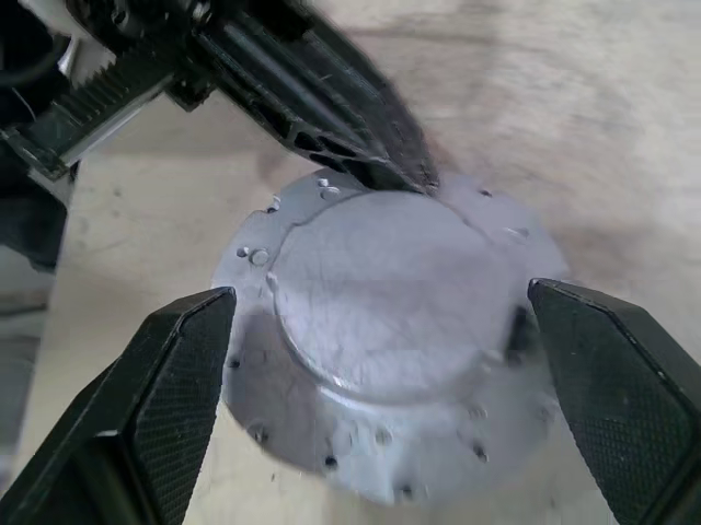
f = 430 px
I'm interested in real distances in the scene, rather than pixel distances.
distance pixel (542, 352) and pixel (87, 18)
0.145 meters
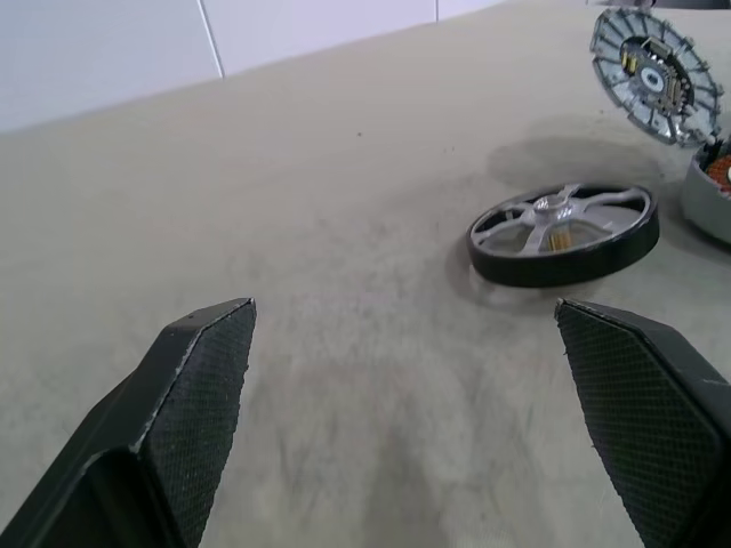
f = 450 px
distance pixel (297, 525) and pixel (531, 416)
0.083 meters
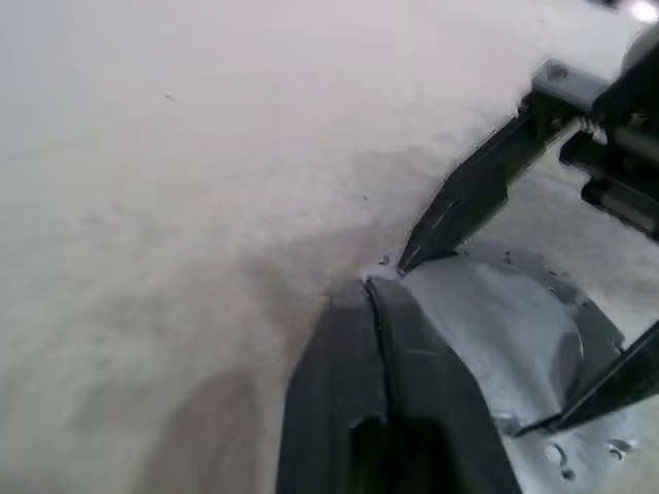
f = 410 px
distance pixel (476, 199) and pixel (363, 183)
0.094 meters
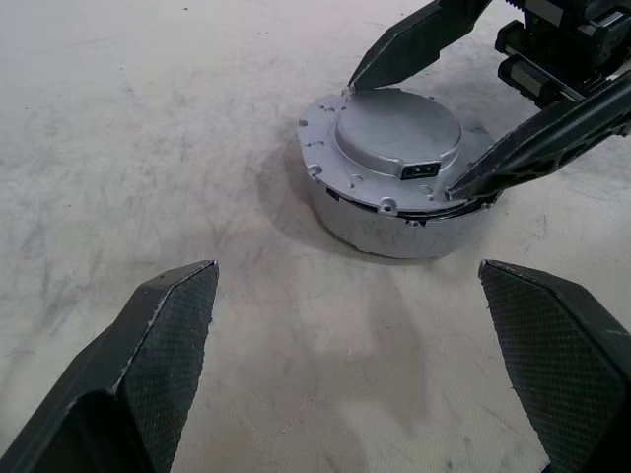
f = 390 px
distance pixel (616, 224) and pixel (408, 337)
0.128 meters
